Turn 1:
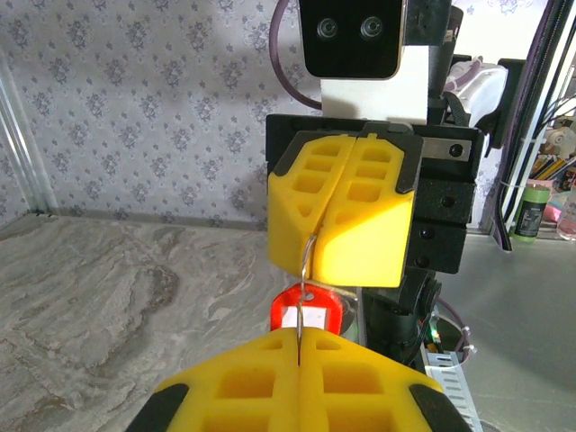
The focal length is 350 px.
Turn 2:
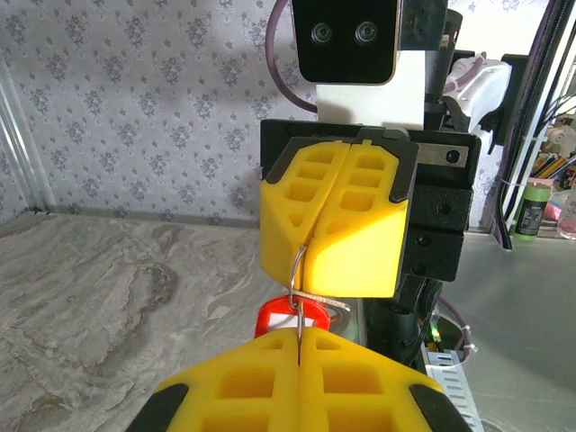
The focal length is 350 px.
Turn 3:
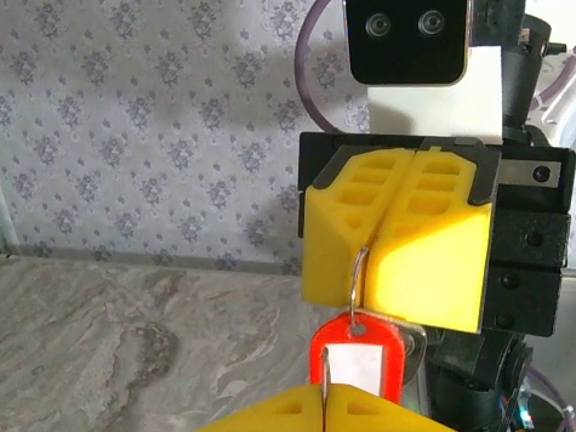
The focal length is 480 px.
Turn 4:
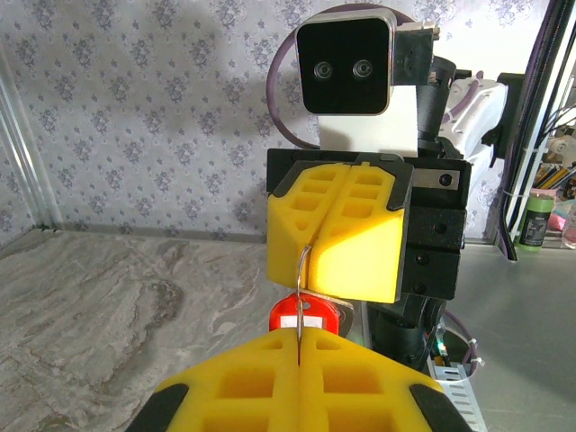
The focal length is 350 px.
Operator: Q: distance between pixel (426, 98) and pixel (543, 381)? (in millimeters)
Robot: 427mm
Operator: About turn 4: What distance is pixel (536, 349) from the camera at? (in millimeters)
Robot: 485mm
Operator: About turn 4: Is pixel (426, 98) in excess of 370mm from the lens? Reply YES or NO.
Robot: NO
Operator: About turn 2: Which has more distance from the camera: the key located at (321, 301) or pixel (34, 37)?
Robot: Pixel (34, 37)
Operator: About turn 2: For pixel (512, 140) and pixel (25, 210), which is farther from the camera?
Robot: Pixel (25, 210)
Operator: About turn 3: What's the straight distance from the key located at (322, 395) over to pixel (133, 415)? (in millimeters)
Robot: 478mm
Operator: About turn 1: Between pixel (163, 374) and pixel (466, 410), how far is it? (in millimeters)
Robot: 361mm
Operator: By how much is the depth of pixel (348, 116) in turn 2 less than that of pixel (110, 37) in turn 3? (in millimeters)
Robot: 540mm
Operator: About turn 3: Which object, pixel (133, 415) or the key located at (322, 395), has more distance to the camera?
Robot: Pixel (133, 415)
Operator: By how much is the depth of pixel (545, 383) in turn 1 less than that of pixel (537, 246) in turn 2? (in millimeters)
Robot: 255mm
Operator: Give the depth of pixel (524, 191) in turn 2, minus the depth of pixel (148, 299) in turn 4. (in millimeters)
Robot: 88mm
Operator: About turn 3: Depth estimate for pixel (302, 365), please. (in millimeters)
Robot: 551mm
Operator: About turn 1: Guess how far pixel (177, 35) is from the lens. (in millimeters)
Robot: 639mm
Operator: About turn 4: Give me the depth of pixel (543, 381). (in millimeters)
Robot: 442mm
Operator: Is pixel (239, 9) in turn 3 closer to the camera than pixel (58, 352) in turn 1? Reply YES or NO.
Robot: NO
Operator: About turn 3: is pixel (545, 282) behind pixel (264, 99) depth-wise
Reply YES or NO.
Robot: NO
